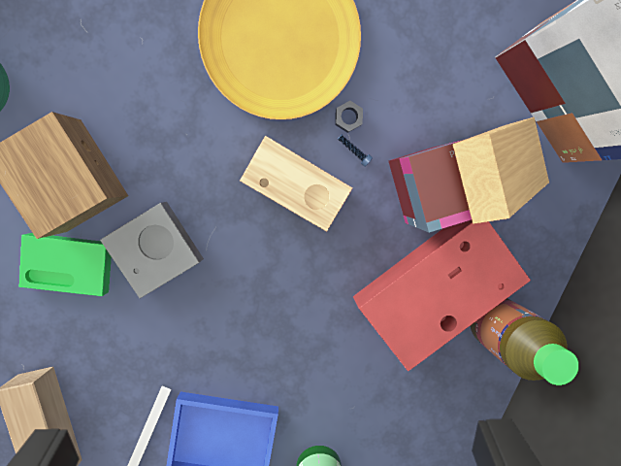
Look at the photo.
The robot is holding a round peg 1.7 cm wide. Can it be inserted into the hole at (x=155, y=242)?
Yes
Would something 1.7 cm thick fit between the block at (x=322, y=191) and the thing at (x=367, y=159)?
Yes
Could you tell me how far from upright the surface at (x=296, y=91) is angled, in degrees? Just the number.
89
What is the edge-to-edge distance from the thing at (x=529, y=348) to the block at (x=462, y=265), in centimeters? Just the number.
0.8
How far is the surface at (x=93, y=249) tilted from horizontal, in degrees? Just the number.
0
